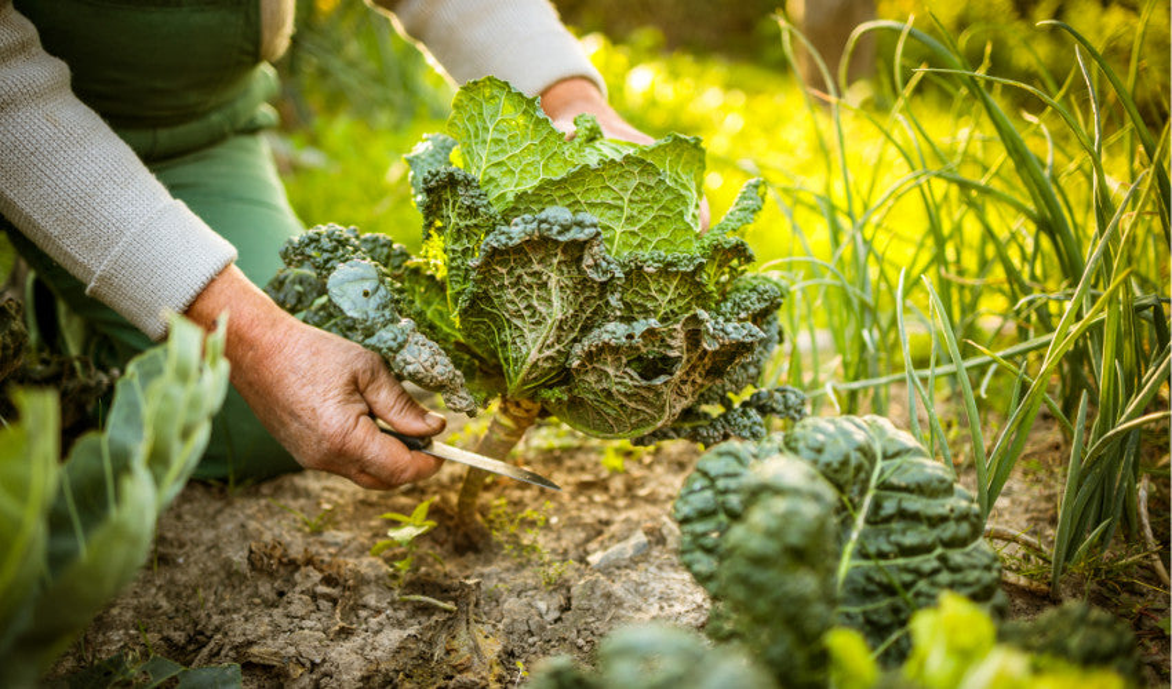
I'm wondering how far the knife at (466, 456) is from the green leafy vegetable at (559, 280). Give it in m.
0.143 m
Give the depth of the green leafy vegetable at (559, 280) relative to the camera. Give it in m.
0.587 m
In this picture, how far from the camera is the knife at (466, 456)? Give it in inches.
25.3 in
